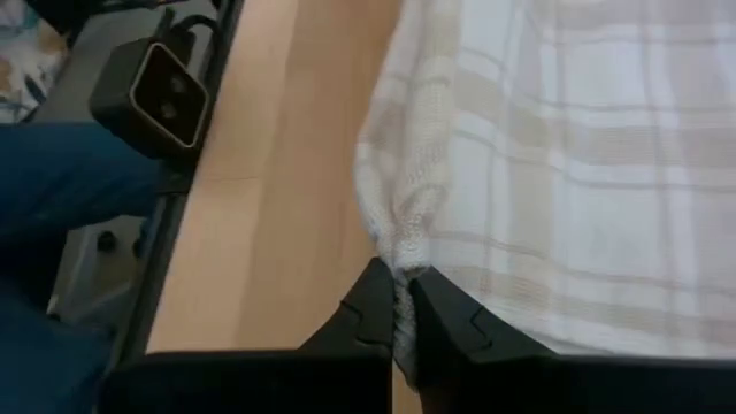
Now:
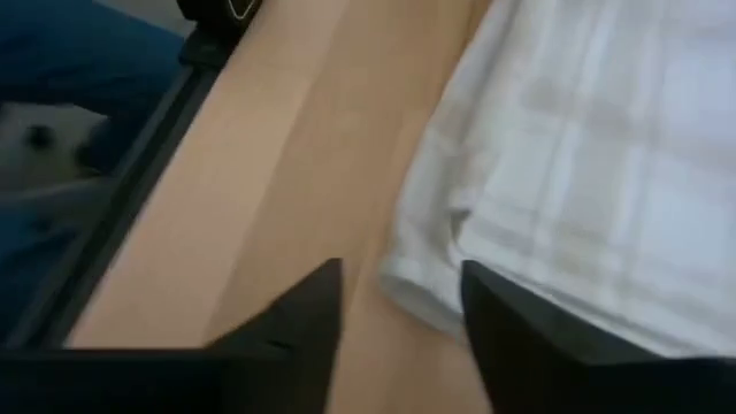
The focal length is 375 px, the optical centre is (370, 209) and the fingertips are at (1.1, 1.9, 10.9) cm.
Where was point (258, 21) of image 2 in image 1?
[210, 139]
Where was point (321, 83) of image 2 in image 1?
[271, 180]
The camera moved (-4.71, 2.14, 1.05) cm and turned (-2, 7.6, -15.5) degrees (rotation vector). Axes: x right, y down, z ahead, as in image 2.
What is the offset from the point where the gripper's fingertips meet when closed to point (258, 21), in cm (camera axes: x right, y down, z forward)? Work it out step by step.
In image 1: (210, 139)
Lens distortion: small
With the camera's turn undone = (210, 139) rotated by (2, -7.6, 15.5) degrees = (175, 70)
Parallax in x = 175 - 258 = -83 px
Pixels from centre = 175 - 370 = -195 px
Depth = (focal length * move right - pixels from centre * move ahead) / parallax = (375 * (-4.71) - (-195) * 1.05) / (-83) = (-1766.25 - (-204.75)) / (-83) = -1561.5 / (-83) = 18.8 cm
Right of the camera = (x - centre x) * depth / focal length = (258 - 370) * 18.8 / 375 = -5.6 cm
Down from the camera = (y - centre y) * depth / focal length = (21 - 209) * 18.8 / 375 = -9.4 cm
From the fingertips = (right, down, depth) - fingertips = (-5.6, -9.4, 18.8) - (1.1, 1.9, 10.9) = (-6.7, -11.3, 7.9) cm
Would the fingertips close on that exact spot? no
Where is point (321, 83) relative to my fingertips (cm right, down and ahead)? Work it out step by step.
In image 1: (271, 180)
Lens distortion: small
With the camera's turn undone = (271, 180) rotated by (2, -7.6, 15.5) degrees = (230, 132)
Parallax in x = 230 - 321 = -91 px
Pixels from centre = 230 - 370 = -140 px
Depth = (focal length * move right - pixels from centre * move ahead) / parallax = (375 * (-4.71) - (-140) * 1.05) / (-91) = (-1766.25 - (-147)) / (-91) = -1619.25 / (-91) = 17.8 cm
Right of the camera = (x - centre x) * depth / focal length = (321 - 370) * 17.8 / 375 = -2.3 cm
Down from the camera = (y - centre y) * depth / focal length = (83 - 209) * 17.8 / 375 = -6.0 cm
From the fingertips = (right, down, depth) - fingertips = (-2.3, -6.0, 17.8) - (1.1, 1.9, 10.9) = (-3.4, -7.9, 6.9) cm
Would the fingertips close on that exact spot? no
